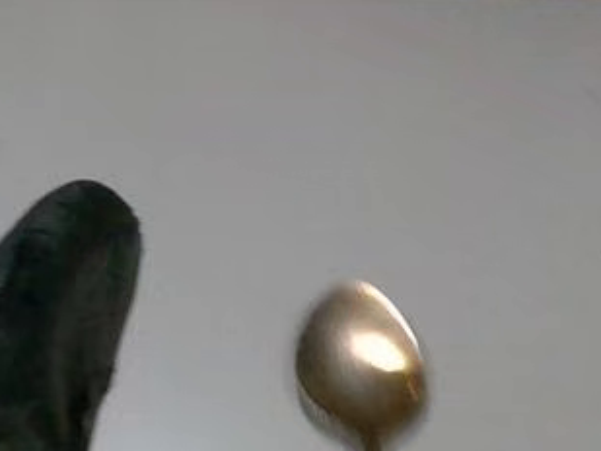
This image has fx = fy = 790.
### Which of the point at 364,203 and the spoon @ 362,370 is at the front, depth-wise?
The spoon @ 362,370

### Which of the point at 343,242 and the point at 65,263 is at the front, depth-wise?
The point at 65,263

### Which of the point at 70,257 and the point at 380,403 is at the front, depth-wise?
The point at 70,257

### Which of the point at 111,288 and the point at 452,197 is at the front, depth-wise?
The point at 111,288

